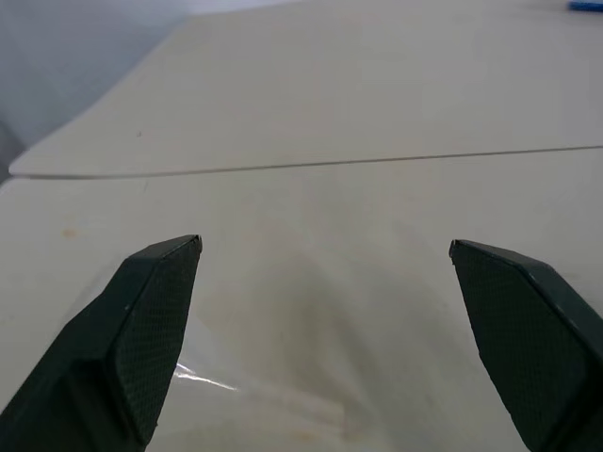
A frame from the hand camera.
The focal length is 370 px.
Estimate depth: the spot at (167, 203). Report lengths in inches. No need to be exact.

8 inches.

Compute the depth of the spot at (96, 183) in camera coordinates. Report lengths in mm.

228 millimeters.

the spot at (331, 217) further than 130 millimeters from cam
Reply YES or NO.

YES.

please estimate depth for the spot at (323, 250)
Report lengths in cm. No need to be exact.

15 centimeters.

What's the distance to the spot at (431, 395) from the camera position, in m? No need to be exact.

0.10 meters.

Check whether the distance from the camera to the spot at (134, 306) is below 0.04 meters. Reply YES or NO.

NO.

